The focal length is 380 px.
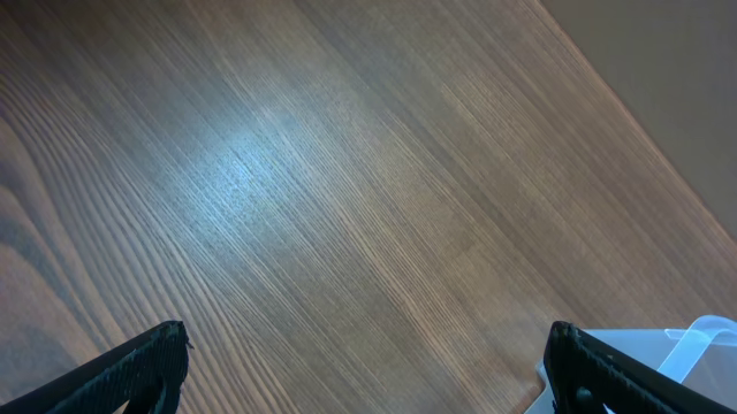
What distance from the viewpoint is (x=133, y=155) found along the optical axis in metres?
0.324

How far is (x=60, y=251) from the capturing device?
0.973 ft

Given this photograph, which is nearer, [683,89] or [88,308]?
[88,308]

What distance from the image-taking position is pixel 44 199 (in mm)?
302

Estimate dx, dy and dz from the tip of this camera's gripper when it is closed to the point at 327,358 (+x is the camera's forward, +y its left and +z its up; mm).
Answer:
(226, 36, -95)

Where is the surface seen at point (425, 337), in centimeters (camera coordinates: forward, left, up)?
(34.3, -5.1, -11.9)

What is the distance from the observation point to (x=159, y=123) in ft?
1.100

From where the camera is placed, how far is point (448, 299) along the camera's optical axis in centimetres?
35.6

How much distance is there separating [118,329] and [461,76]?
0.408 metres

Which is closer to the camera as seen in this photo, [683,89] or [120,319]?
[120,319]

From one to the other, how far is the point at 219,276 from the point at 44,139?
7.37 inches

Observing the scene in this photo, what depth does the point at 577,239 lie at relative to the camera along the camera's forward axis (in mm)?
402

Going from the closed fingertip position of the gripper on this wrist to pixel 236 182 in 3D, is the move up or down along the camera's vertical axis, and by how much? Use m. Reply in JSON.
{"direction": "up", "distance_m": 0.057}

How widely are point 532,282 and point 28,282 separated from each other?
0.441m

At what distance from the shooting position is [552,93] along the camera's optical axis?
17.34 inches

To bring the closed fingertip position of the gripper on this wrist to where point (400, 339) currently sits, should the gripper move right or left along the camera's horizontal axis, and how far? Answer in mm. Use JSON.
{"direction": "right", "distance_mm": 28}

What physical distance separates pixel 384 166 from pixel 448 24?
0.643 ft

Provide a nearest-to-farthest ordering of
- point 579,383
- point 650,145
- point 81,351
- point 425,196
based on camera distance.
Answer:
point 579,383, point 81,351, point 425,196, point 650,145

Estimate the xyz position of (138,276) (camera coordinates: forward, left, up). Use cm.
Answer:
(30.4, 19.0, -5.6)

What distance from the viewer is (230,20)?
373 mm

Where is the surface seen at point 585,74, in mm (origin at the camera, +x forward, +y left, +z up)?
(458, -266, 166)

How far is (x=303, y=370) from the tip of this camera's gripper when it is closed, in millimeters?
249

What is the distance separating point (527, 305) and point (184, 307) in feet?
1.042

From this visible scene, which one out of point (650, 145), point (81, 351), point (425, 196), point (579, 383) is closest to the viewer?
point (579, 383)

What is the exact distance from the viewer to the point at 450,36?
16.83 inches

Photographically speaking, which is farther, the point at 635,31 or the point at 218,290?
the point at 635,31

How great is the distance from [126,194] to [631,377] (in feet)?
1.179
